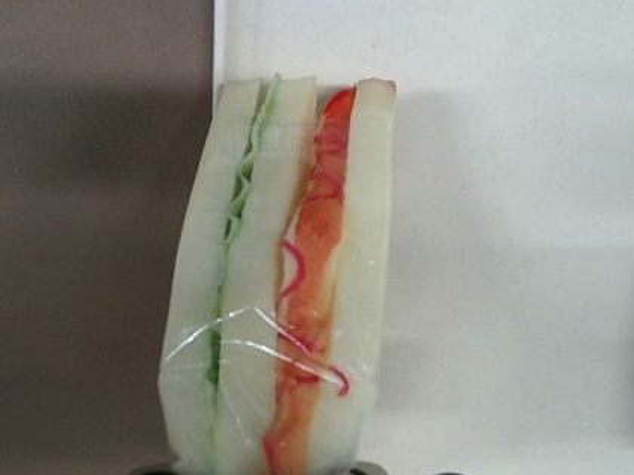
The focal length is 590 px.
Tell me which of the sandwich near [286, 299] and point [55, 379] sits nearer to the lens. sandwich near [286, 299]
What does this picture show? A plastic-wrapped sandwich with green and red fillings is seen from above, lying on a pale surface beside a brownish-grey area.
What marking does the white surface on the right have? Fine, faint specks
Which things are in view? A wrapped sandwich, a white speckled surface, a brownish-grey surface, and dark gripper tips at the bottom edge.
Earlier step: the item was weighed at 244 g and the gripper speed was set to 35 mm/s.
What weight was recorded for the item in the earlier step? 244 g
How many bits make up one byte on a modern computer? Eight bits
